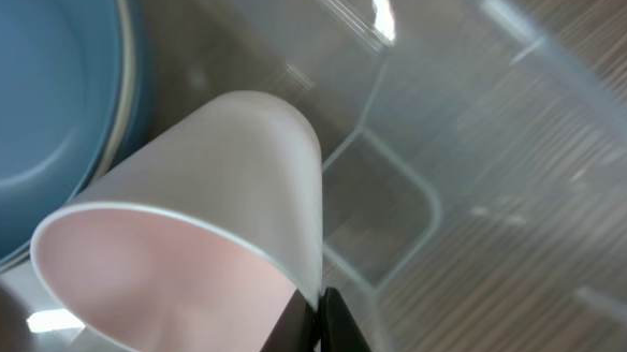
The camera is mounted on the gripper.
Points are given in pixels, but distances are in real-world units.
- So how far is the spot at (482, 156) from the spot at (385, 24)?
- 3.9 inches
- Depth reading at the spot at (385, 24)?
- 8.3 inches
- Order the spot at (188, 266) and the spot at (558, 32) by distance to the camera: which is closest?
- The spot at (188, 266)
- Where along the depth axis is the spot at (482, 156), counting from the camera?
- 8.2 inches
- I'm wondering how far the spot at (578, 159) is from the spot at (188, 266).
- 8.9 inches
